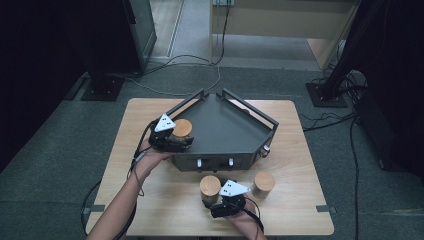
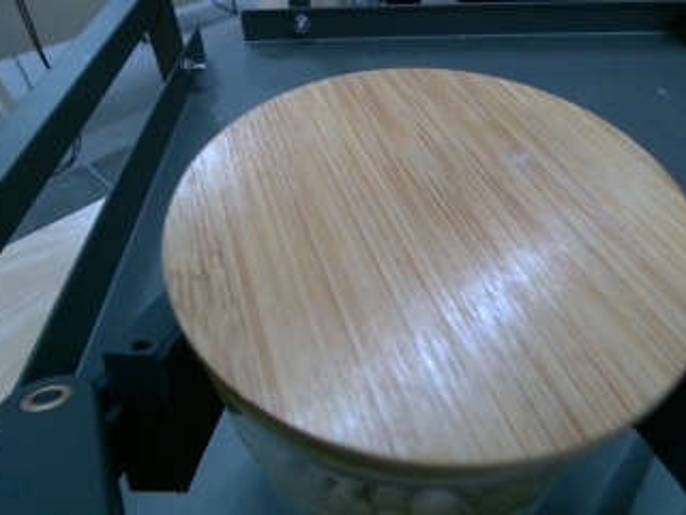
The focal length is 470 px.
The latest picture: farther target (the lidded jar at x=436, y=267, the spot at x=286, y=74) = the spot at x=286, y=74
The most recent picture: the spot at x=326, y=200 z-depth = 6.4 cm
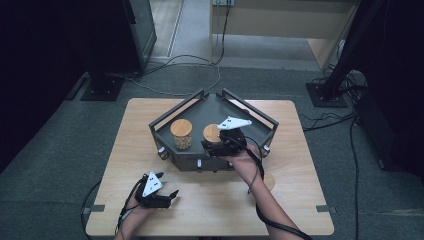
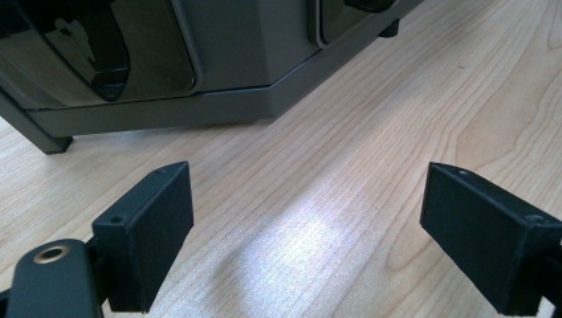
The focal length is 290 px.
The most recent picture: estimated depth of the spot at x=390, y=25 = 24.8 cm
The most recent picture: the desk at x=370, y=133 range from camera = 18.1 cm
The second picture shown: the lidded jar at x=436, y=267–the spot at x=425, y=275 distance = 0.2 cm
